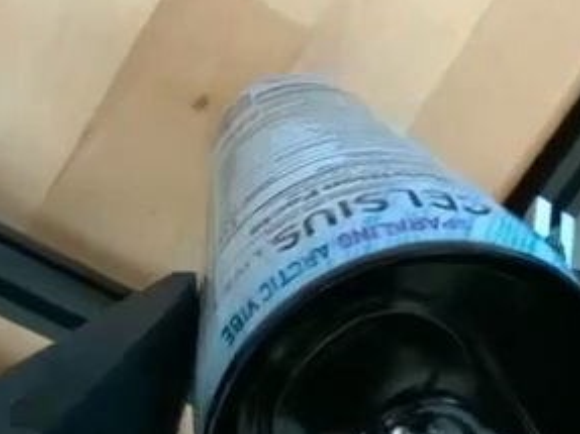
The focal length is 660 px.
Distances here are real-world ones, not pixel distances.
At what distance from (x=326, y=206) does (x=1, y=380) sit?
0.044m

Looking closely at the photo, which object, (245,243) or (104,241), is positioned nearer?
(245,243)

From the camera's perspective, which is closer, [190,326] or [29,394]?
[29,394]

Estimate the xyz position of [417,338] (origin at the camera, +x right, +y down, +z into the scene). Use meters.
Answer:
(0.016, 0.015, 0.082)

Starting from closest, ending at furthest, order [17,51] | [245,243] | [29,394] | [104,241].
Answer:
[29,394] → [245,243] → [17,51] → [104,241]

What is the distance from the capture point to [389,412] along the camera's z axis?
83 millimetres

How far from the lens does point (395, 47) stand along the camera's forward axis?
0.727 ft

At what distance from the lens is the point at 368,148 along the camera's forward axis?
110 millimetres

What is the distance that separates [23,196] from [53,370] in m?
0.171

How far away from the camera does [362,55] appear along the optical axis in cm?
22.2

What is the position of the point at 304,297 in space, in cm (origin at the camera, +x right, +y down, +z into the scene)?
(0.2, 0.9, 7.7)

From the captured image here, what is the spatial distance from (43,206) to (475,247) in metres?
0.187

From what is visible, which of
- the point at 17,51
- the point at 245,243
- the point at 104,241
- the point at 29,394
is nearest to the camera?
the point at 29,394

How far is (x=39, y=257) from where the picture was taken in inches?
8.95

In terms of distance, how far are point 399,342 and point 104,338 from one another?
0.036 metres

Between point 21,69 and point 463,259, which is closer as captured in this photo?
point 463,259

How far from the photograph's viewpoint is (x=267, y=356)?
0.260 feet

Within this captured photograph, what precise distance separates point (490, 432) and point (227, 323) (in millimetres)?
36

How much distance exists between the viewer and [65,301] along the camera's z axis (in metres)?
0.226

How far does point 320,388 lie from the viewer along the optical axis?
0.082 meters

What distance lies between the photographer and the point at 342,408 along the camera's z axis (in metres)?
0.083

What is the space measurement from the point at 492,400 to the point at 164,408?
0.142ft

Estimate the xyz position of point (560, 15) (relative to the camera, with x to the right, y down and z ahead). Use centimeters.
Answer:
(9.5, -7.1, 22.3)
